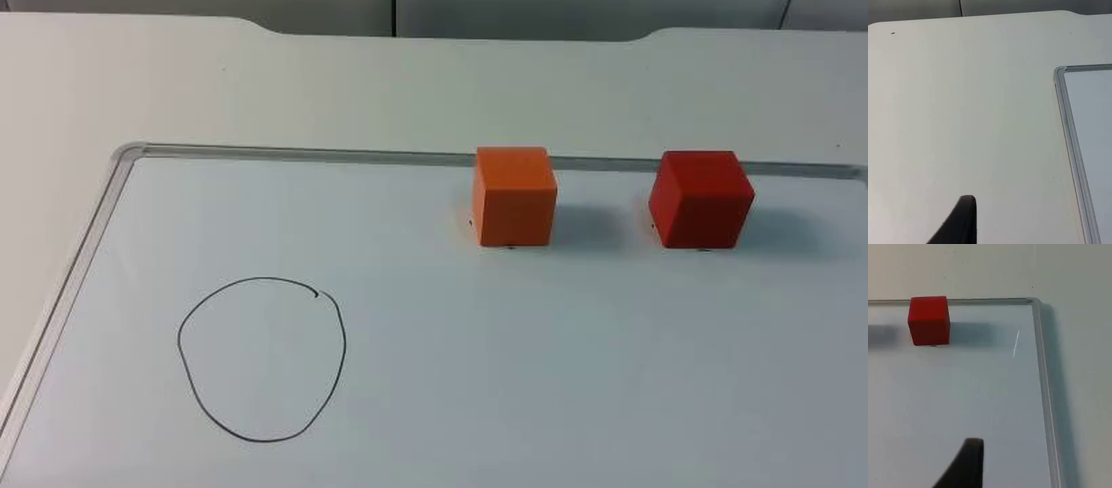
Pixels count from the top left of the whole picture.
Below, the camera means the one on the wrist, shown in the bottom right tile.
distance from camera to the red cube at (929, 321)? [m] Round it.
Somewhere near 0.48 m.
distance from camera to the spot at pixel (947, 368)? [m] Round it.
Somewhere near 0.49 m.
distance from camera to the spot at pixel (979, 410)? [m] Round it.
Somewhere near 0.44 m.
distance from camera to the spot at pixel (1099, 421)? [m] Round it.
Somewhere near 0.43 m.
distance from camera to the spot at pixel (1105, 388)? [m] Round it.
Somewhere near 0.46 m.
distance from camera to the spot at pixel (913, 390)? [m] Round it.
Somewhere near 0.47 m.
